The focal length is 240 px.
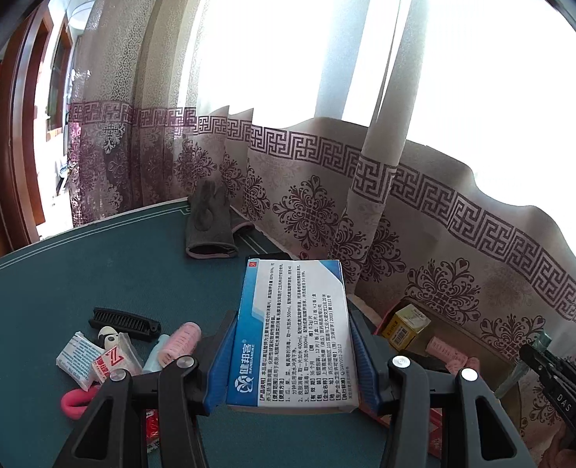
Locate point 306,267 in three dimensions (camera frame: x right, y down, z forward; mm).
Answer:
(10, 19, 134)

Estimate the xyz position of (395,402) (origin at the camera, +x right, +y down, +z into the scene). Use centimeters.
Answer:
(3.5, 5.3, 5.7)

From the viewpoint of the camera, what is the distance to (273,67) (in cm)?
37.2

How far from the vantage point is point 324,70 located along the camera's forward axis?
32.0 cm

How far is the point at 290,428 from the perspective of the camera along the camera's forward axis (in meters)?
0.180

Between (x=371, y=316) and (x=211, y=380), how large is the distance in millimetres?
319

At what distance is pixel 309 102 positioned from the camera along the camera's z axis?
355 mm

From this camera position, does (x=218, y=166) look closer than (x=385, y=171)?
No

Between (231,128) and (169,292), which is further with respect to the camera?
(231,128)

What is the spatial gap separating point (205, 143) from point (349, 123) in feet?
1.310

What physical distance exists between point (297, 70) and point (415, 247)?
347 mm

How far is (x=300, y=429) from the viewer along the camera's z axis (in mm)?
180

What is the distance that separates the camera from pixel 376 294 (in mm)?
377

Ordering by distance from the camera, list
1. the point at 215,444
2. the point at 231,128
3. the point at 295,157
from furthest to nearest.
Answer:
1. the point at 231,128
2. the point at 295,157
3. the point at 215,444

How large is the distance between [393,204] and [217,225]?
0.292 metres

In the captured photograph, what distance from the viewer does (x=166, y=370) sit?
0.066 metres

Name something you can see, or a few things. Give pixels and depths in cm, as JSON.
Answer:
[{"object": "blue-and-white medicine box", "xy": [294, 329], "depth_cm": 10.1}, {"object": "curtain", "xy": [367, 213], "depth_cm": 28.4}, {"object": "black comb", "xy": [124, 324], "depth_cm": 22.3}, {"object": "counter", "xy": [95, 271], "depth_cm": 28.8}, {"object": "pink hair roller", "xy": [179, 342], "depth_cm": 20.1}]

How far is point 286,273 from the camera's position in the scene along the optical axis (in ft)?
0.427
